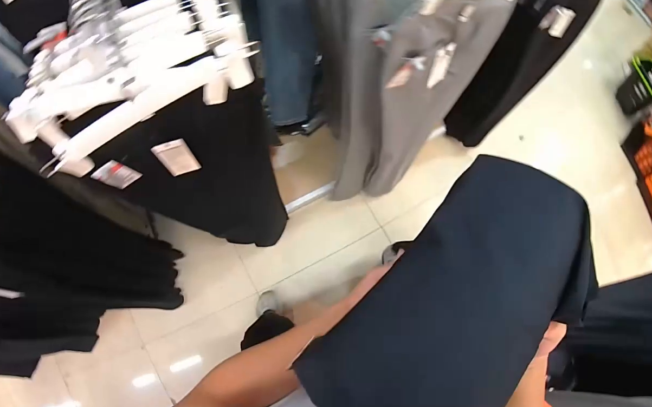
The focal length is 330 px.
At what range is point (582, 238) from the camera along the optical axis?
0.209 m

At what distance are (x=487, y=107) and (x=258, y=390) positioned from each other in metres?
1.336

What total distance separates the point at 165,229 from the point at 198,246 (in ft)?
0.646

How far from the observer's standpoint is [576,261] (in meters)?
0.210

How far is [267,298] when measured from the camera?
131.5 centimetres

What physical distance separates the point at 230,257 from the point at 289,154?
524mm

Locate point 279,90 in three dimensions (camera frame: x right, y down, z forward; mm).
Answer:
(-159, -402, 1124)

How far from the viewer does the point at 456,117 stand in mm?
1374

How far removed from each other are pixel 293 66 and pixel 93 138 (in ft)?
2.740

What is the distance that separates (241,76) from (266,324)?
614 millimetres

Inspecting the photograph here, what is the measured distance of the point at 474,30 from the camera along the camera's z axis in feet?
1.777

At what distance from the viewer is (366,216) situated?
1.488 metres

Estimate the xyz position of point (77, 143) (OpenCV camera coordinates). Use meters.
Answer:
(-0.286, -0.068, 0.302)

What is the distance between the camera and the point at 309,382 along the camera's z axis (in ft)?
0.763

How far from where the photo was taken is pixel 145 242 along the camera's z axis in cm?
125.0

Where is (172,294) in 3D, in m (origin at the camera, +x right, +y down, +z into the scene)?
(-0.648, 0.397, 1.276)

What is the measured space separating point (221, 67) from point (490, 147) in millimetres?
1619

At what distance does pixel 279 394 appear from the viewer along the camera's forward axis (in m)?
0.360
